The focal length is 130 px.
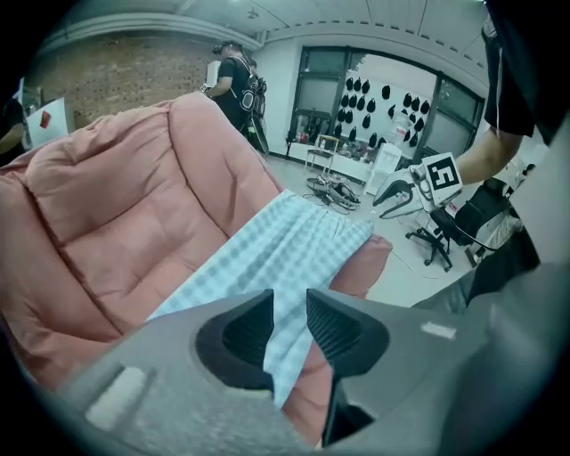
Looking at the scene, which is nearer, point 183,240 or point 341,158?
point 183,240

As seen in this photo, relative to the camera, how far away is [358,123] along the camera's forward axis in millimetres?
2008

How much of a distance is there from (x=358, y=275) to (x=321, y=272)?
0.435 feet

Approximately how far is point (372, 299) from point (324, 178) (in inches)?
61.90

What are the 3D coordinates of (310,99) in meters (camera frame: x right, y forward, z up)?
(0.465, 2.140, 2.538)

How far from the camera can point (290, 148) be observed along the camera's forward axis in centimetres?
269.5

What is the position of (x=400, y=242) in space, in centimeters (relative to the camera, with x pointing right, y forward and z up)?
(123.9, 122.1, -20.9)

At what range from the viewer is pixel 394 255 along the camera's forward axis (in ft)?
3.53

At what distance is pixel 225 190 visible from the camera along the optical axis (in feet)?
1.02

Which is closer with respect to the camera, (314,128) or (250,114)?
(250,114)

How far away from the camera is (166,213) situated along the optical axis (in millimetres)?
251

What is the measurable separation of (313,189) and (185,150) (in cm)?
166.9

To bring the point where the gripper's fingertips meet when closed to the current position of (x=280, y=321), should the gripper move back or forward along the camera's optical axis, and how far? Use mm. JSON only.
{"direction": "forward", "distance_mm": 38}

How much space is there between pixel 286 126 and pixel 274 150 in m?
0.61

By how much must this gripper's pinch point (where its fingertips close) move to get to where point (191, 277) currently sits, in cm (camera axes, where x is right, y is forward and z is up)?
(-13.2, 3.5, -1.6)

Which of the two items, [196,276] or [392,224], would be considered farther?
[392,224]

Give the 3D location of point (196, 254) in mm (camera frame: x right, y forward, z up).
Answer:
(-225, 292, -75)

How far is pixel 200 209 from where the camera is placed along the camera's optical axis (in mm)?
313

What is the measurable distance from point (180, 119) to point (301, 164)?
269.1cm

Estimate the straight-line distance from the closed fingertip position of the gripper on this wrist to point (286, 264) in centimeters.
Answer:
9.7

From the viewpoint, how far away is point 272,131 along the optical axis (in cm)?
264.0

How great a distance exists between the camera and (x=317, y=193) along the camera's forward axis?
172.9 centimetres

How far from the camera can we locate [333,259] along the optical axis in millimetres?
225

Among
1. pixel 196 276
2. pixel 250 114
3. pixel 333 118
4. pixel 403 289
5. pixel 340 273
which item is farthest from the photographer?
pixel 333 118

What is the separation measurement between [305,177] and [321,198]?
0.65m

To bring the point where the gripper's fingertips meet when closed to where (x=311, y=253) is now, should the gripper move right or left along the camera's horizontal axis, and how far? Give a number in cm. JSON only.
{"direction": "right", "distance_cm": 3.3}

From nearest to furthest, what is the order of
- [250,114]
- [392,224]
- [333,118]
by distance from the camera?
1. [250,114]
2. [392,224]
3. [333,118]
